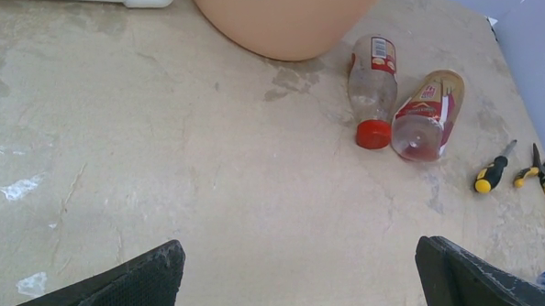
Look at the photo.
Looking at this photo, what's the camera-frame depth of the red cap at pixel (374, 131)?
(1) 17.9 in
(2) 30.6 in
1
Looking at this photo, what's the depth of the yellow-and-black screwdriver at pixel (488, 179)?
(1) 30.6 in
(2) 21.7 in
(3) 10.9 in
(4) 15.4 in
2
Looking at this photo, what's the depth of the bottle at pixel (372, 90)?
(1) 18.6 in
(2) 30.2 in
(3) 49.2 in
1
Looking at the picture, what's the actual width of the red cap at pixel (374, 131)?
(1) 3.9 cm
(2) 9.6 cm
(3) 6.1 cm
1
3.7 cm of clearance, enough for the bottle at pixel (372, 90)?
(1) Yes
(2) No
2
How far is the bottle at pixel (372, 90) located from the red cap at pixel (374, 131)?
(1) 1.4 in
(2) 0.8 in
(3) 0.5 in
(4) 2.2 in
4
